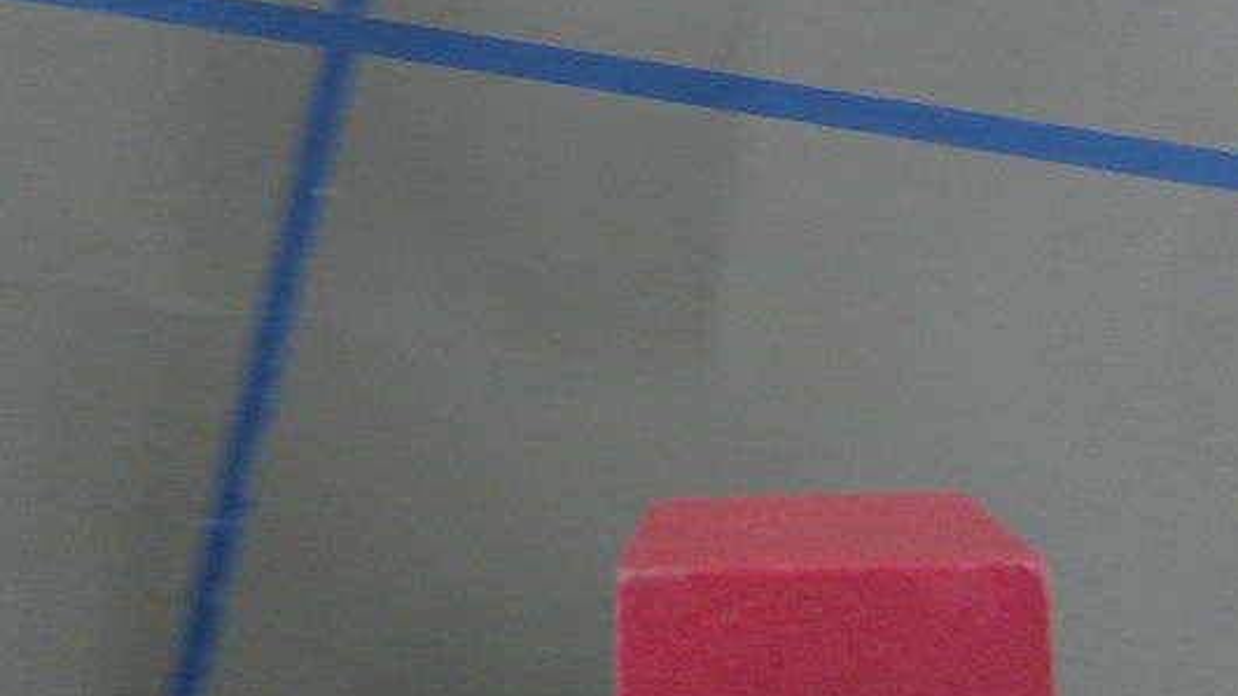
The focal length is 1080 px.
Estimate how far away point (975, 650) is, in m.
0.133
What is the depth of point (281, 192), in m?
0.297
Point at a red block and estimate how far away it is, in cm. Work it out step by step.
Pixel: (823, 624)
Endpoints: (620, 625), (1047, 625)
Size in pixels = 1047 - 620 = 427 px
Real size ≈ 5.2 cm
Distance = focal length * real size / size in pixels = 1080 * 5.2 / 427 = 13.2 cm
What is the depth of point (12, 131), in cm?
30.4
